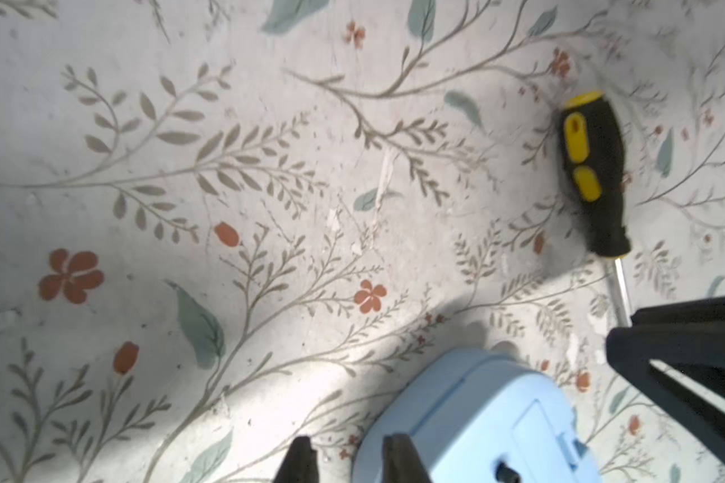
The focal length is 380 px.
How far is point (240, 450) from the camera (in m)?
0.134
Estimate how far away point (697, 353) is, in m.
0.113
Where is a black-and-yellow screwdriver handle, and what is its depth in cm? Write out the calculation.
Position in the image: (590, 135)
Opposite edges: (581, 95), (614, 257)
Apparent size = sqrt((614 - 581)**2 + (257 - 95)**2) = 165 px
Actual size ~ 8.0 cm
Depth = focal length * actual size / apparent size = 380 * 8.0 / 165 = 18.4 cm
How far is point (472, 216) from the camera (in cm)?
17.6
